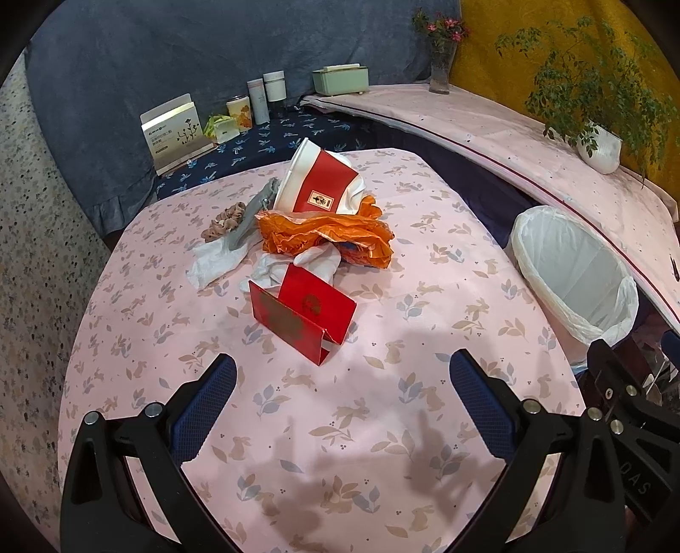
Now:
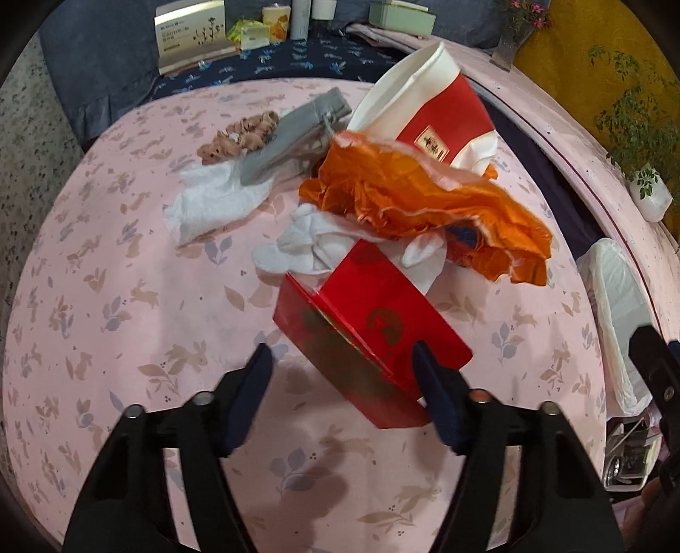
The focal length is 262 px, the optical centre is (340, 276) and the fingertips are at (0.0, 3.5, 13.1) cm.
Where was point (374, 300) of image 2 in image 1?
[302, 293]
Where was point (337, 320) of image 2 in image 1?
[286, 308]
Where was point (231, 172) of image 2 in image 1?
[223, 244]
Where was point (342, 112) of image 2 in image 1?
[273, 196]
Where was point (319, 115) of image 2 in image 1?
[261, 201]
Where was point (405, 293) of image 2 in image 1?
[317, 285]
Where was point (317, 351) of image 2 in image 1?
[278, 327]
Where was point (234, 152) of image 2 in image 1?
[222, 232]
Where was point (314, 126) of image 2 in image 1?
[260, 208]
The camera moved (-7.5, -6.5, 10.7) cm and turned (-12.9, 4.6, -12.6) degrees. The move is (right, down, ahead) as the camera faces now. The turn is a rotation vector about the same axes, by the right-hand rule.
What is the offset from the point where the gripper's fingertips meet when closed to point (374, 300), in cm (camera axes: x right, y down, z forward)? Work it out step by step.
Match in image 1: (302, 293)
Lens distortion: small
Corrected for the turn = (302, 293) rotated by (12.9, -4.6, 12.6) degrees = (283, 222)
Shift in x = 283 - 374 = -91 px
Pixels from centre = 283 - 340 = -57 px
Depth = (focal length * move right - pixels from centre * move ahead) / shift = (262 * (-7.5) - (-57) * 10.7) / (-91) = (-1965 - (-609.9)) / (-91) = -1355.1 / (-91) = 14.9 cm
Right of the camera = (x - centre x) * depth / focal length = (374 - 340) * 14.9 / 262 = 1.9 cm
Down from the camera = (y - centre y) * depth / focal length = (300 - 276) * 14.9 / 262 = 1.4 cm
Offset = (right, down, depth) - fingertips = (1.9, 1.4, 14.9) - (0.0, 3.5, 13.1) = (1.9, -2.1, 1.8) cm
Is that point where the fingertips would close? no
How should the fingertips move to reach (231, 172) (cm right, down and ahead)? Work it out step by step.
Match in image 1: (223, 244)
Lens distortion: too large to triangulate
Depth: about 18.0 cm
Right of the camera: about -8.5 cm
Down from the camera: about -8.1 cm
Offset = (right, down, depth) - fingertips = (-8.5, -8.1, 18.0) - (0.0, 3.5, 13.1) = (-8.5, -11.6, 4.9) cm
Is that point where the fingertips would close? no
